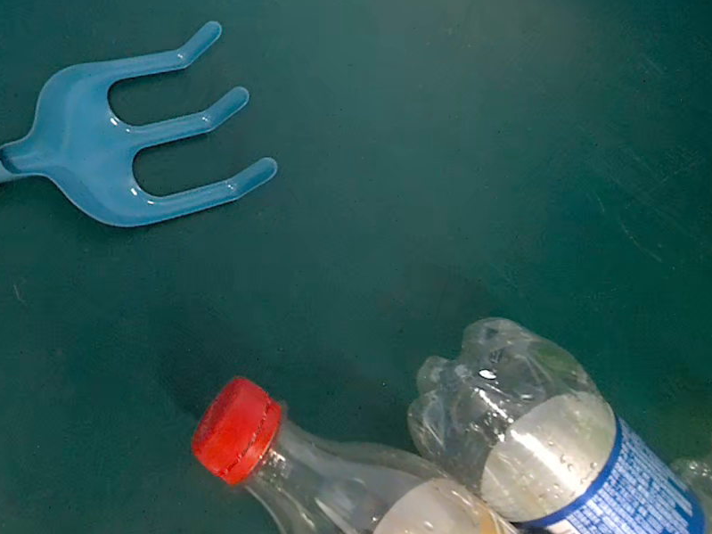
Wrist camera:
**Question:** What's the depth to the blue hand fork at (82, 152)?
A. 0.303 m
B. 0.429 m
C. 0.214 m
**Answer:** C.

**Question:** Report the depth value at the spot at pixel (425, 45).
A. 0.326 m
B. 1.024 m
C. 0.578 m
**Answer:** A.

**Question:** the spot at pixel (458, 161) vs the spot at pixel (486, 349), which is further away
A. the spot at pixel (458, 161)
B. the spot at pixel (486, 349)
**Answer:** A.

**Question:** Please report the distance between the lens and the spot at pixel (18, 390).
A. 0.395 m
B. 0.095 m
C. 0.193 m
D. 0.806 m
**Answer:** C.

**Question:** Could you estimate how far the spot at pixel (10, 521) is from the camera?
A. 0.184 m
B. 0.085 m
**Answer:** A.

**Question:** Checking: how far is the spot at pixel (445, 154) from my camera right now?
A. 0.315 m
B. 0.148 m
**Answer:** A.

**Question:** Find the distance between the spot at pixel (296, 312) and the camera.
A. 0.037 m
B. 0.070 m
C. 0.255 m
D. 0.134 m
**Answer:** C.

